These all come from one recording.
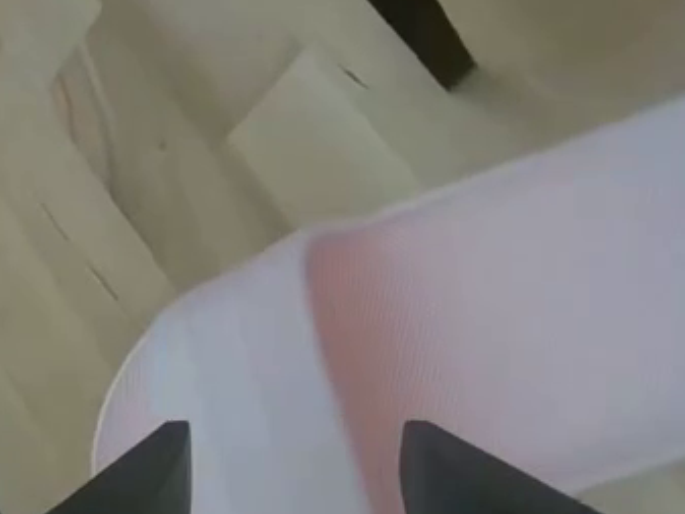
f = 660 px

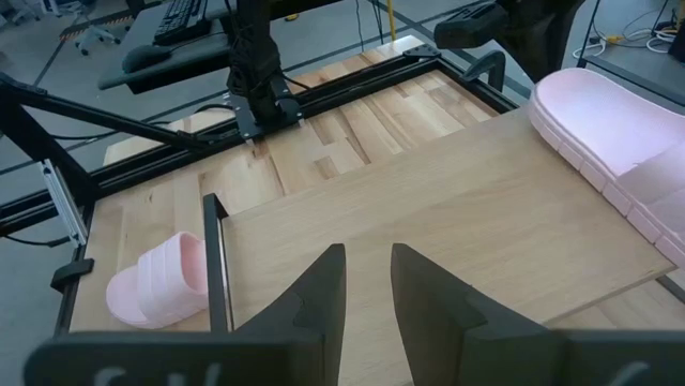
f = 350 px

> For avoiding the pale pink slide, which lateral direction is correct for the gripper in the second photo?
right
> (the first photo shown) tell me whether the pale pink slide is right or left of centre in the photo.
right
